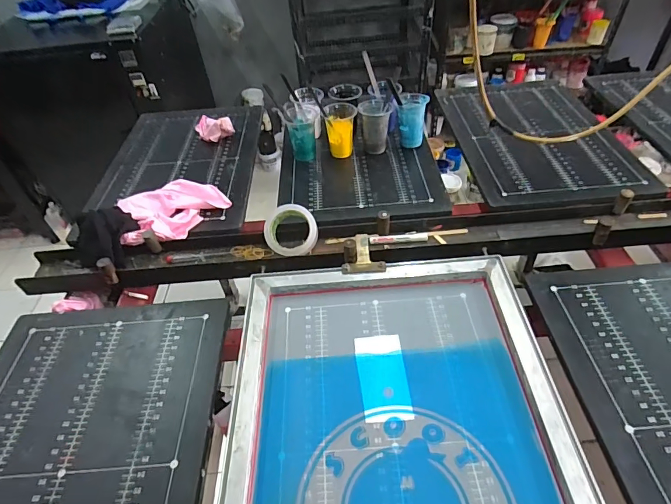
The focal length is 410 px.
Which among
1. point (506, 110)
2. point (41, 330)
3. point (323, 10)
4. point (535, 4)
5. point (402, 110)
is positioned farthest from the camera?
point (323, 10)

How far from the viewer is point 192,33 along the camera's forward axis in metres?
2.495

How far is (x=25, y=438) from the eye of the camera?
25.05 inches

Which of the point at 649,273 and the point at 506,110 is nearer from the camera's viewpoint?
the point at 649,273

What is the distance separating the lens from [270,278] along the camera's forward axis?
78.0 centimetres

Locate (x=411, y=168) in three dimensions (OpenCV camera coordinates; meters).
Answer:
(0.198, -0.218, 1.074)

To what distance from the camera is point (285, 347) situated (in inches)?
27.78

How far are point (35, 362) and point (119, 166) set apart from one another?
62.1cm

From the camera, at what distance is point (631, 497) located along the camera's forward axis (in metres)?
0.514

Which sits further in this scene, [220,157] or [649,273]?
[220,157]

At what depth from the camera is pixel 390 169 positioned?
1062 millimetres

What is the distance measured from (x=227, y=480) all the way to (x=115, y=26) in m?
1.837

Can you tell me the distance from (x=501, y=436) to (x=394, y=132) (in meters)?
0.864

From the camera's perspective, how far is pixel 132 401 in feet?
2.195

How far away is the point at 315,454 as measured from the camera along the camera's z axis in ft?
1.900

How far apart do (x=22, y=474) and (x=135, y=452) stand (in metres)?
0.163

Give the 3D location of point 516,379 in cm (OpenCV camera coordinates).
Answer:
(27.5, 19.4, 62.2)

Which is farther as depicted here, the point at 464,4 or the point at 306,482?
the point at 464,4

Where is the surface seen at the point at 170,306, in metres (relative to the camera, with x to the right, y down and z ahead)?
(-0.317, 0.105, 0.791)

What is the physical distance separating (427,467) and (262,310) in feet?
1.191

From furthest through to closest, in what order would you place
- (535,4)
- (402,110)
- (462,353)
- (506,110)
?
1. (535,4)
2. (506,110)
3. (402,110)
4. (462,353)

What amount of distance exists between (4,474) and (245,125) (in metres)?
1.010

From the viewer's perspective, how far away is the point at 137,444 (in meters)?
0.607
